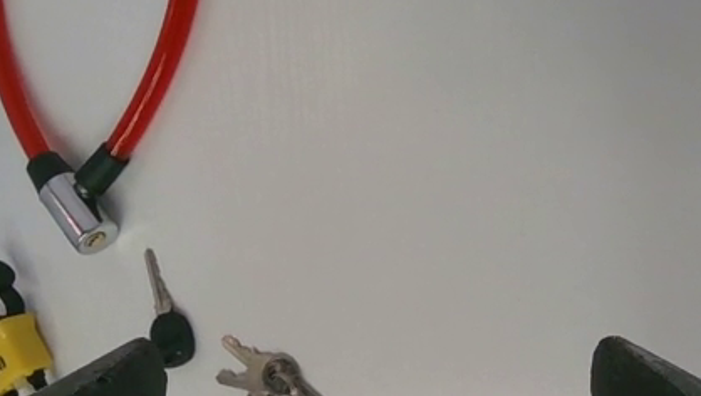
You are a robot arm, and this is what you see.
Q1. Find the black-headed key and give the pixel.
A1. x=168, y=323

